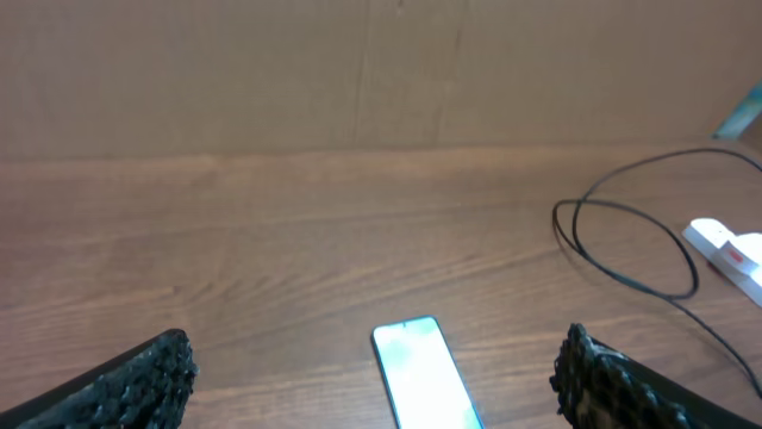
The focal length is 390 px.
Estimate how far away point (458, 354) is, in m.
0.412
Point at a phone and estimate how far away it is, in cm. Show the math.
Pixel: (430, 398)
Edge pixels: (387, 390), (456, 369)
Size in pixels = √((456 − 387)² + (390 − 369)²) = 72 px
Actual size ≈ 7.4 cm
Depth = focal length × actual size ÷ size in pixels = 390 × 7.4 ÷ 72 = 40.1 cm
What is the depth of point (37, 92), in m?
0.499
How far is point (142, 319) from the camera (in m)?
0.398
